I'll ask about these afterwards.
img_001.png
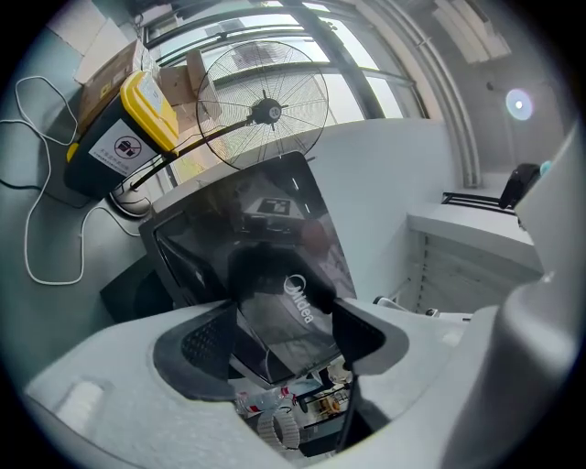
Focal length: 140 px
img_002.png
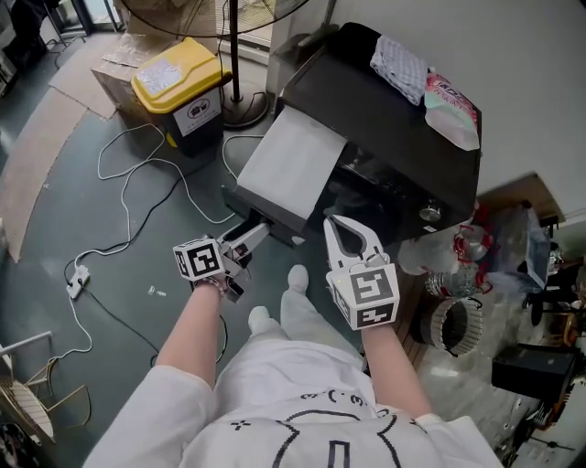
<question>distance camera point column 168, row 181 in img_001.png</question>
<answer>approx. 1.034 meters</answer>
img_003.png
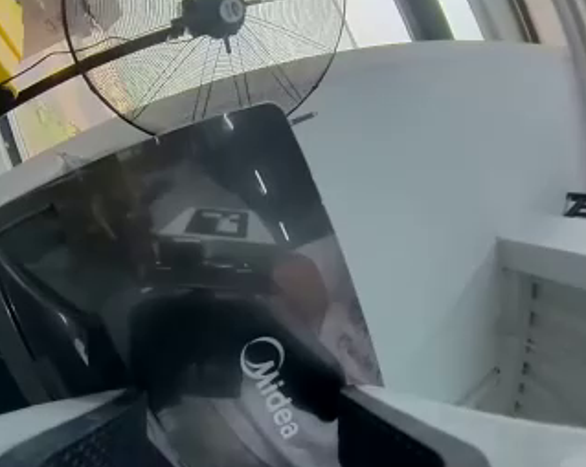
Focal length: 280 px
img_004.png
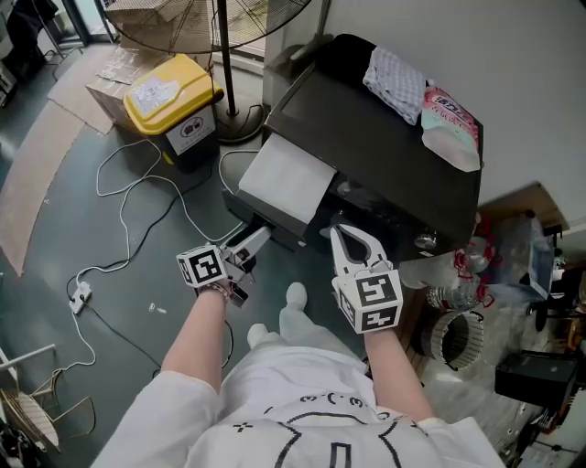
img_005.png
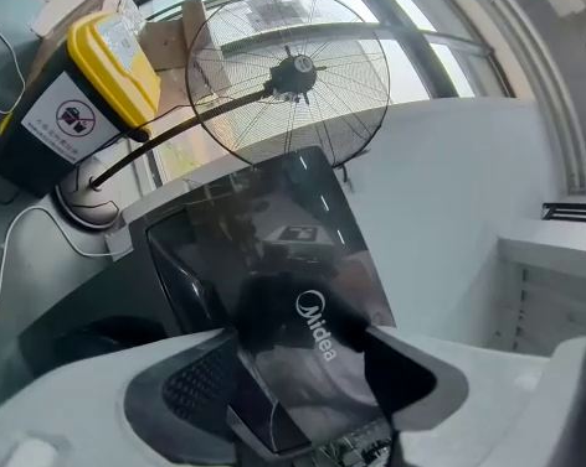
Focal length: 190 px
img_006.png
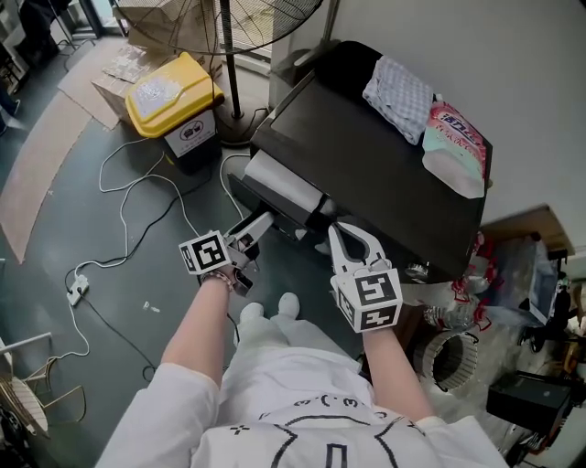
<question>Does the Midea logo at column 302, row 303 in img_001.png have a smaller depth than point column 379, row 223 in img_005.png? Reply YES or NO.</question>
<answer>YES</answer>
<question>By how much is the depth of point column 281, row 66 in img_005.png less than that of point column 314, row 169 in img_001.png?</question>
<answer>0.531 meters</answer>
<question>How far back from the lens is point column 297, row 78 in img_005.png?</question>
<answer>approx. 0.591 meters</answer>
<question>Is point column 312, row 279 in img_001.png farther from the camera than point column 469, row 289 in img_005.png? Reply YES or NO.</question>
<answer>NO</answer>
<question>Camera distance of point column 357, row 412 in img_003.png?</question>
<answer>approx. 0.077 meters</answer>
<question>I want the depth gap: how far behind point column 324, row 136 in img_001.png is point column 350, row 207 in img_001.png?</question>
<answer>approx. 0.202 meters</answer>
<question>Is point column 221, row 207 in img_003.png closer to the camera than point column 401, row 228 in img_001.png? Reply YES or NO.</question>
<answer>YES</answer>
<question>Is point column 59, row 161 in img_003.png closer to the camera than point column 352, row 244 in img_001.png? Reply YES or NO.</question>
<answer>YES</answer>
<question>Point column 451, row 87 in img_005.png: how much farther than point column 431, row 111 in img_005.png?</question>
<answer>approx. 0.264 meters</answer>
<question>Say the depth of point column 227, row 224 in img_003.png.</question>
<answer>approx. 0.091 meters</answer>
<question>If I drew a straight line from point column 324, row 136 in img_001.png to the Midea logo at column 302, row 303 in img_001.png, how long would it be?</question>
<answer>approx. 1.326 meters</answer>
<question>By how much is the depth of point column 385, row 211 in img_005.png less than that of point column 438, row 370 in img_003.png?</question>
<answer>0.608 meters</answer>
